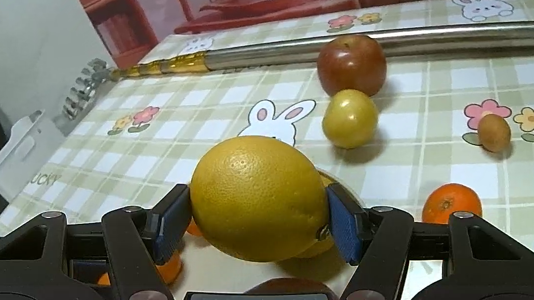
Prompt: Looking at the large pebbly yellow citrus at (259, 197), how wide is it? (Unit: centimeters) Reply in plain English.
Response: Width-wise, the large pebbly yellow citrus at (259, 197) comes in at 5.0 centimeters.

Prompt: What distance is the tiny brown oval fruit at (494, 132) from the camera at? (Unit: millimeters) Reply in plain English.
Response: Along the camera's viewing axis, the tiny brown oval fruit at (494, 132) is 227 millimeters out.

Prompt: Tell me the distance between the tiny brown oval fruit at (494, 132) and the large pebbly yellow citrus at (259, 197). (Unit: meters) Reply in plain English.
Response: Between the tiny brown oval fruit at (494, 132) and the large pebbly yellow citrus at (259, 197), the distance is 0.199 meters.

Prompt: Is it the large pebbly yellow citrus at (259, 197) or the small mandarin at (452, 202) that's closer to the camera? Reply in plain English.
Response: Of the large pebbly yellow citrus at (259, 197) and the small mandarin at (452, 202), the one in front from the camera's view is the large pebbly yellow citrus.

